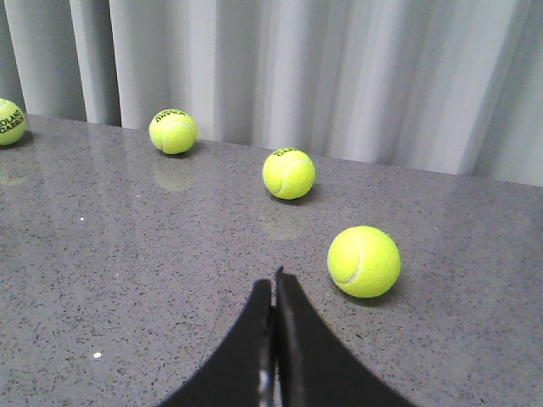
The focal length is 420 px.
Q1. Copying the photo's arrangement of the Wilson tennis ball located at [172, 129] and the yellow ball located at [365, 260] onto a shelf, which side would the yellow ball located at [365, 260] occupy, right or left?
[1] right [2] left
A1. 1

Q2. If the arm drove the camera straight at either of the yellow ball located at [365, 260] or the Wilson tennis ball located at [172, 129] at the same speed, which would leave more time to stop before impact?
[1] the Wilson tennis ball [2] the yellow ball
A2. 1

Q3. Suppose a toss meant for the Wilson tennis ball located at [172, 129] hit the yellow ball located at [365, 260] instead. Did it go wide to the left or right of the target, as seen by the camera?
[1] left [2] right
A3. 2

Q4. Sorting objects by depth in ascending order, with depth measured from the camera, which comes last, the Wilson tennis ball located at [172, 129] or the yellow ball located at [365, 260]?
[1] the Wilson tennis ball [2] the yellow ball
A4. 1

